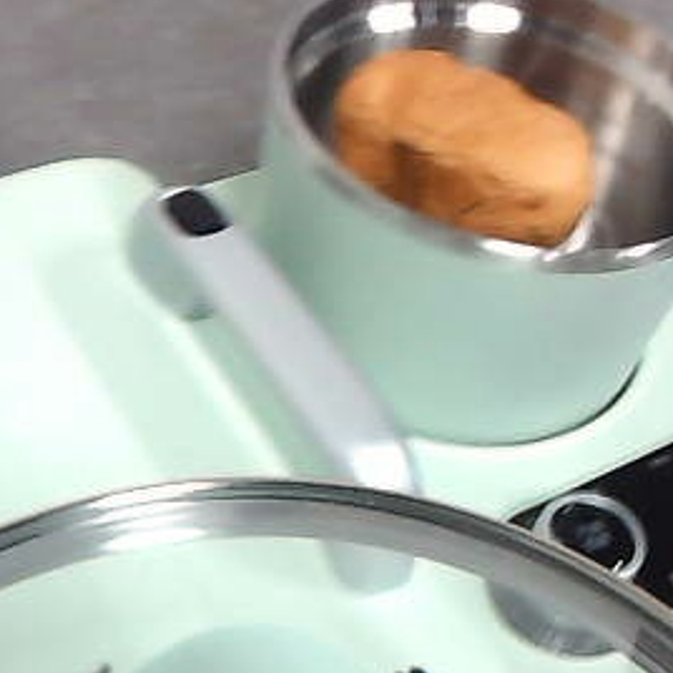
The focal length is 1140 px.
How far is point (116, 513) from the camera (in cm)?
19.0
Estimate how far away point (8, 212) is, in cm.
40.0
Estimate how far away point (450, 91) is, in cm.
39.2
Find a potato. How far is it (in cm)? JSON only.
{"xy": [460, 141], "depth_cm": 37.8}
